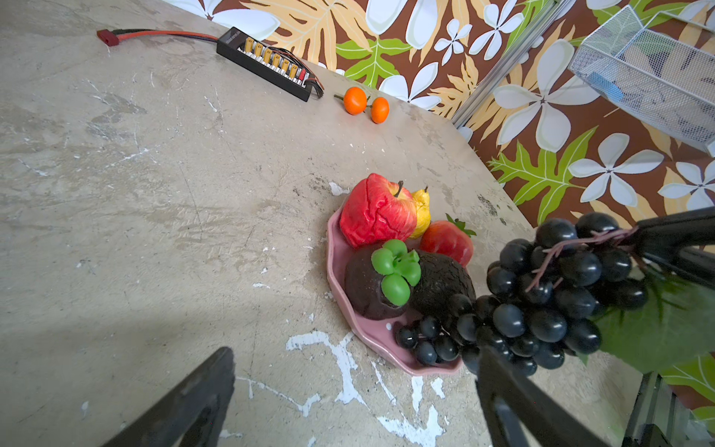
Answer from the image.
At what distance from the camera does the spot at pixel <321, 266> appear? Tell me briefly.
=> Looks like 243 millimetres.
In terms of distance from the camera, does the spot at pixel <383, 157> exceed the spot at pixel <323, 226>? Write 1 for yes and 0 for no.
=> 1
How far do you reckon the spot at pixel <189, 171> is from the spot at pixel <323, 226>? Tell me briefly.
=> roughly 134 millimetres
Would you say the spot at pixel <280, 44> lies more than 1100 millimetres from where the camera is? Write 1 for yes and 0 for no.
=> 0
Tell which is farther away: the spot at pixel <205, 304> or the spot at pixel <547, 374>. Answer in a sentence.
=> I think the spot at pixel <547, 374>.
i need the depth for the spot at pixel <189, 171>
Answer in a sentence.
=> It's about 229 millimetres away.
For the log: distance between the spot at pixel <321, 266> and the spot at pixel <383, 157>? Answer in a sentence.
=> The distance is about 254 millimetres.
